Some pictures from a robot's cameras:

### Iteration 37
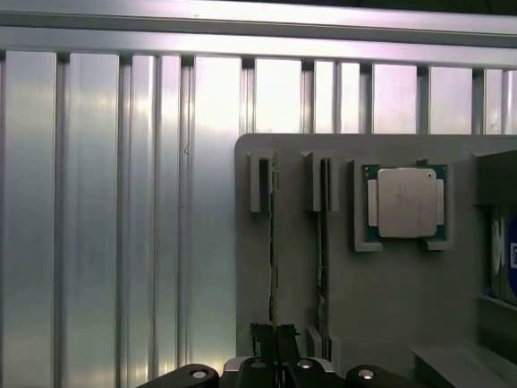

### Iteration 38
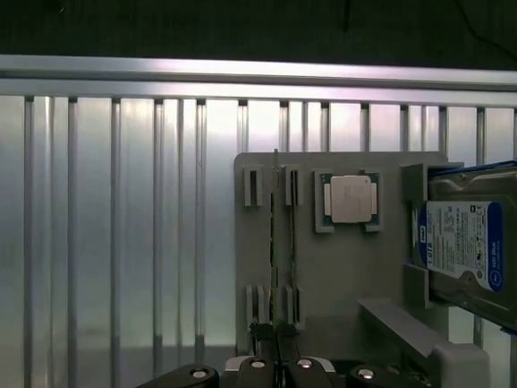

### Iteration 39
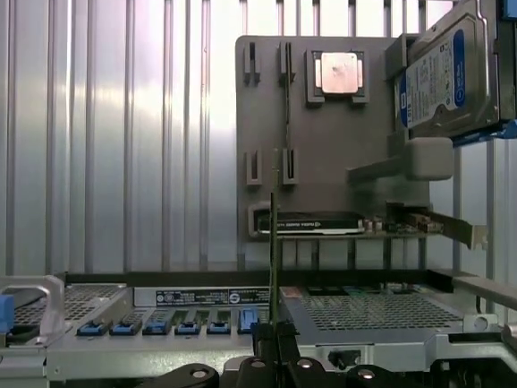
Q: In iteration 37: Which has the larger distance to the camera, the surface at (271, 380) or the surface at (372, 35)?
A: surface at (372, 35)
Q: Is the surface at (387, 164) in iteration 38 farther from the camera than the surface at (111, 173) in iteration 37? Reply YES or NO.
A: YES
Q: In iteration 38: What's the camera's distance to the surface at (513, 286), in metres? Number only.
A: 0.211
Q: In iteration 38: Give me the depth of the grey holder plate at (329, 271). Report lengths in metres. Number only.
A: 0.330
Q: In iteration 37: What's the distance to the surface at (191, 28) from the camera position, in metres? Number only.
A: 0.235
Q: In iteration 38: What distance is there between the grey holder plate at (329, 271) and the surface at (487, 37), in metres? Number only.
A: 1.393
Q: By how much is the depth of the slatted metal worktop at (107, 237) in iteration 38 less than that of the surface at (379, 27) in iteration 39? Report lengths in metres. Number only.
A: 0.064
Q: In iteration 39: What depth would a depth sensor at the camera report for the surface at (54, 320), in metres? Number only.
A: 0.224
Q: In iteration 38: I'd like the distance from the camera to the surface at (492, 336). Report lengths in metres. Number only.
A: 0.351
